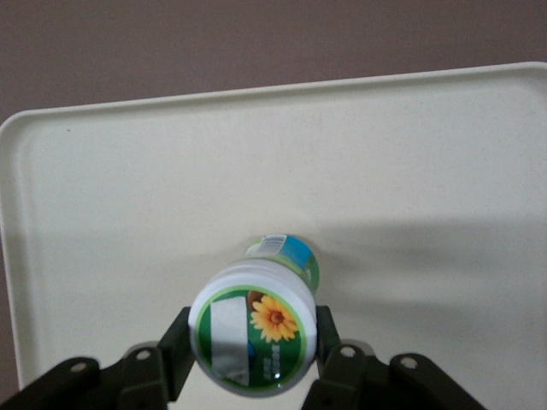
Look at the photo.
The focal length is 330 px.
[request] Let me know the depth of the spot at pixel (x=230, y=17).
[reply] Around 20.9 centimetres.
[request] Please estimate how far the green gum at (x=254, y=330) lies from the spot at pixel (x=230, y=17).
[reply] Best guess: 18.9 centimetres.
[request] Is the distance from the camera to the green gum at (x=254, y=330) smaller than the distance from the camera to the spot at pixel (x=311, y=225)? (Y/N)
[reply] Y.
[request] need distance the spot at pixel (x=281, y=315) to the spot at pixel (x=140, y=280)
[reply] Estimated: 14.2 centimetres.
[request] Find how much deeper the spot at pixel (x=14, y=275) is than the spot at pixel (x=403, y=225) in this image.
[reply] 4.0 centimetres.
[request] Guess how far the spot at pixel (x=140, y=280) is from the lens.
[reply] 23.2 centimetres, roughly.
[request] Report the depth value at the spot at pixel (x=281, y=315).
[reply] The camera is 12.9 centimetres from the spot at pixel (x=281, y=315).
